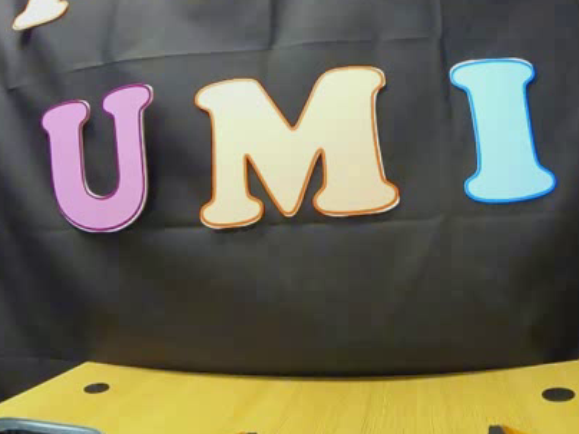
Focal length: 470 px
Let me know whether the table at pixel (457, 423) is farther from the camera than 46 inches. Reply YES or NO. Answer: NO
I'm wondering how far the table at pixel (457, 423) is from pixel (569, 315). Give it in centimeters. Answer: That's roughly 34.6 centimeters.
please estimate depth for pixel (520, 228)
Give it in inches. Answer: The depth is 30.1 inches.
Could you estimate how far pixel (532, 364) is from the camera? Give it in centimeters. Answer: It's about 76.7 centimeters away.
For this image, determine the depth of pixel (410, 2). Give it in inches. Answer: Roughly 33.6 inches from the viewpoint.
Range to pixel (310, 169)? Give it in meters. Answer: Looks like 0.858 meters.
